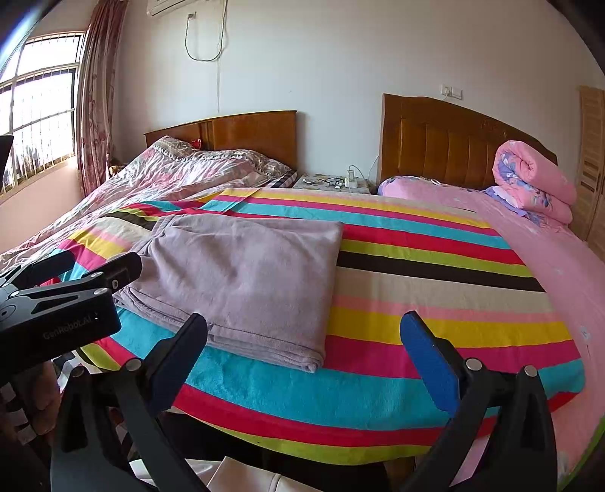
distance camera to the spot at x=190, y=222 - 14.7in
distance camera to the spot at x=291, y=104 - 58.6in
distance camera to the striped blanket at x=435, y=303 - 11.1in
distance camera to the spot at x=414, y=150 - 52.8in
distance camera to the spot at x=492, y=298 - 11.0in
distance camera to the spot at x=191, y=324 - 3.7in
